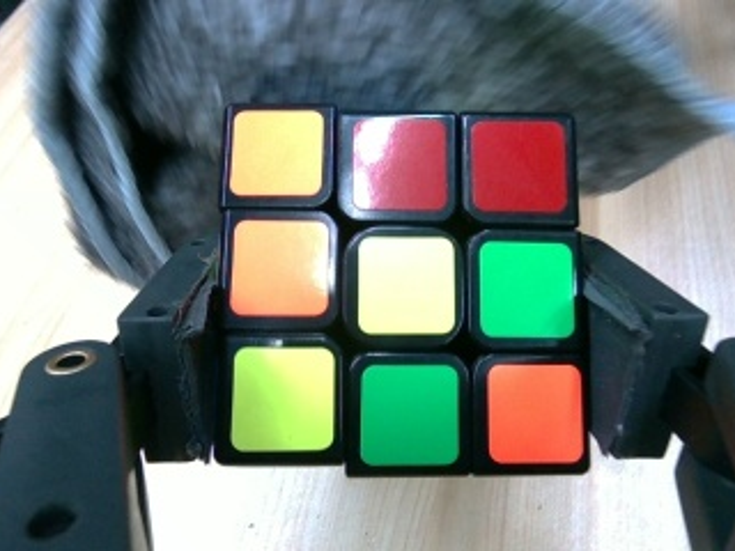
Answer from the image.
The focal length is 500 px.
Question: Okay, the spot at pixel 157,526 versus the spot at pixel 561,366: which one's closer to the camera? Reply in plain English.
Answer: the spot at pixel 561,366

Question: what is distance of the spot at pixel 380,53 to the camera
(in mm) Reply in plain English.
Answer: Its depth is about 101 millimetres.

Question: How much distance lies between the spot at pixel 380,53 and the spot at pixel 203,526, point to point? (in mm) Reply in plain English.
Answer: About 172 millimetres.

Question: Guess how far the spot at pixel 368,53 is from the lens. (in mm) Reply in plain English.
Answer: It's 100 millimetres away.

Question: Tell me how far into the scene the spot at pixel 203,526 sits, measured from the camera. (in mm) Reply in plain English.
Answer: Roughly 182 millimetres from the viewpoint.

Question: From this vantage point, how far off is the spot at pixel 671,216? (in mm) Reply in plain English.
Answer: Somewhere near 205 millimetres.

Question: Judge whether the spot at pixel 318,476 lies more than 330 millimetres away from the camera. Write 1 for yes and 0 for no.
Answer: 0

